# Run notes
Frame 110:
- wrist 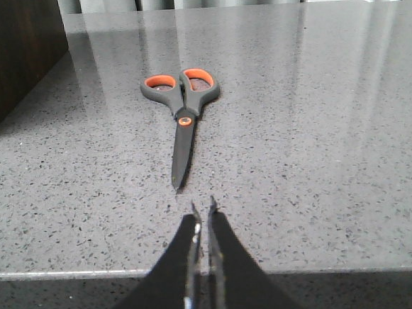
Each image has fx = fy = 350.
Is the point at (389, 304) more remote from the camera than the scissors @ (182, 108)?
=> No
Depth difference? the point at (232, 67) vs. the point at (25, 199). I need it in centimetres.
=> 18.5 cm
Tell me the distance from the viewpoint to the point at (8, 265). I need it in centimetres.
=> 18.1 cm
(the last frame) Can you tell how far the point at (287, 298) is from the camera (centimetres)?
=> 6.9 cm
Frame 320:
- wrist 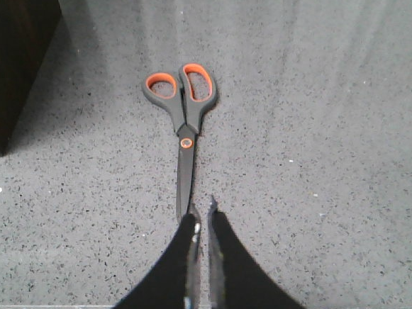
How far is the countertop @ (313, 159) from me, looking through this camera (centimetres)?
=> 31.8 cm
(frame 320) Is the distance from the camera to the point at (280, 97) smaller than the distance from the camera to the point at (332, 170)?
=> No
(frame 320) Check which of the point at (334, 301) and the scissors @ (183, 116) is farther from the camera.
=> The scissors @ (183, 116)
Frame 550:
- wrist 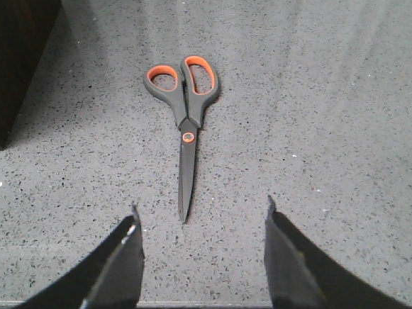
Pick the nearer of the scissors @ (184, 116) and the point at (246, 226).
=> The point at (246, 226)
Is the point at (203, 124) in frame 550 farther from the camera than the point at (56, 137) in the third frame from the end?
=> Yes
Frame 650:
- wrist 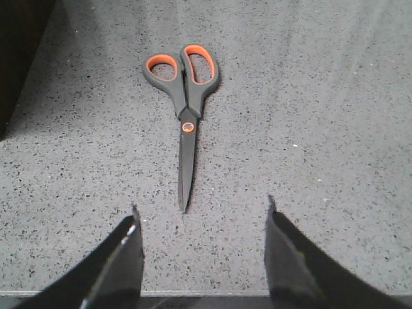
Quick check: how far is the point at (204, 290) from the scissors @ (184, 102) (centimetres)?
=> 16.7 cm
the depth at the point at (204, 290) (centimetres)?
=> 23.7 cm
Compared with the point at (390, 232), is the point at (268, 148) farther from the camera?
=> Yes
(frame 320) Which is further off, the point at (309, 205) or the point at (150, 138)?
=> The point at (150, 138)
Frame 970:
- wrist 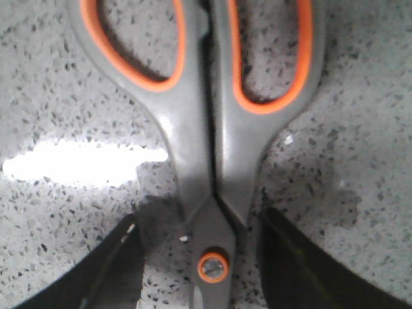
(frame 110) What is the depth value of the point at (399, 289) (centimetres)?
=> 17.4 cm
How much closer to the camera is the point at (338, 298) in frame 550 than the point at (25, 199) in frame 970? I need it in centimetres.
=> 5.8 cm
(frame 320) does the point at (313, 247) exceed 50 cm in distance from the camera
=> No
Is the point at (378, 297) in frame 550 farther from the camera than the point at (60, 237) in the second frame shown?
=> No
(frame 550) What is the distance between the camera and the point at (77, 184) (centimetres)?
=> 29.2 cm
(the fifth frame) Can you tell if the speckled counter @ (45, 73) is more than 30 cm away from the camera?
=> No
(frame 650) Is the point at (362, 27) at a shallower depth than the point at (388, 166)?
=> No
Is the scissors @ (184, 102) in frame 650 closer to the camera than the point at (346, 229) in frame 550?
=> No
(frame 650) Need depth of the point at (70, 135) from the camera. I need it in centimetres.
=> 31.4 cm
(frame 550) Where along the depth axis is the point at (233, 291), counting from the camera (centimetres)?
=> 24.2 cm
